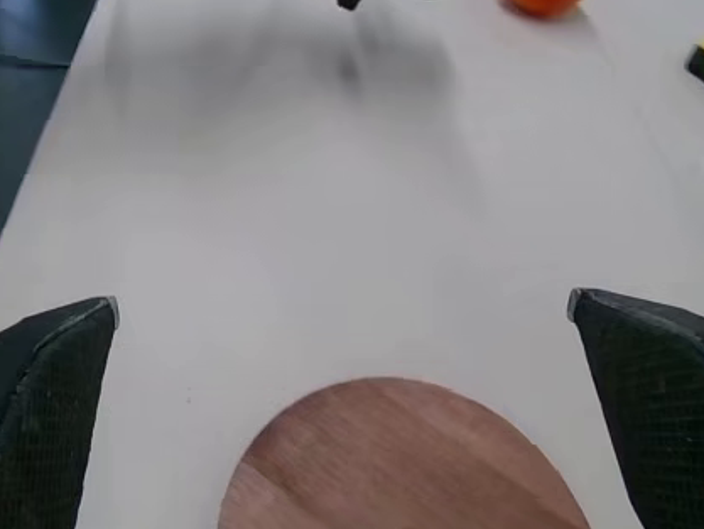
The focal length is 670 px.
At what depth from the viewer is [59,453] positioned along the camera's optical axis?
0.075m

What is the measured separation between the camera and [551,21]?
549 millimetres

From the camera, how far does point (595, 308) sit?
0.097 m

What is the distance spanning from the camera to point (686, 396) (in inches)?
3.05

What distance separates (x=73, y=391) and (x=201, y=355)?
0.212 meters

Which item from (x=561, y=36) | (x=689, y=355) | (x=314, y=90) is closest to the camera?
(x=689, y=355)

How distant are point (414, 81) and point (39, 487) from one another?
0.423 metres

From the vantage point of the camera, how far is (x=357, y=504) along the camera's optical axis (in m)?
0.247

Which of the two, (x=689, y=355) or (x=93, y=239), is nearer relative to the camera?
(x=689, y=355)

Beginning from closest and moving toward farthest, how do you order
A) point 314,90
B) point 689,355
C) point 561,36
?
point 689,355 < point 314,90 < point 561,36

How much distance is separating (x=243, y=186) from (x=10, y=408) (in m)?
0.306

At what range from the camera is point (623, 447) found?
92 mm

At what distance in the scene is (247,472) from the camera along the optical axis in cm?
24.7

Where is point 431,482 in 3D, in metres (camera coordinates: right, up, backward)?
(0.030, -0.083, -0.259)

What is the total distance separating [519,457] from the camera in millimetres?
274

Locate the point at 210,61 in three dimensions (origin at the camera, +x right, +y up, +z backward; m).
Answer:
(-0.094, 0.135, -0.434)

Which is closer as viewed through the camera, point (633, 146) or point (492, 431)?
point (492, 431)

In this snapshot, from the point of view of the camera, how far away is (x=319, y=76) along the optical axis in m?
0.442

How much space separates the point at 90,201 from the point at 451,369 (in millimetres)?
201

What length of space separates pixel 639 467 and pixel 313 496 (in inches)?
6.92

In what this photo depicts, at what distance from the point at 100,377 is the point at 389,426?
0.628 feet

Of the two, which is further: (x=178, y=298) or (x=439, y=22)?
(x=439, y=22)

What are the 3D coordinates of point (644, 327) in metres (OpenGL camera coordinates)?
(0.036, -0.008, -0.086)
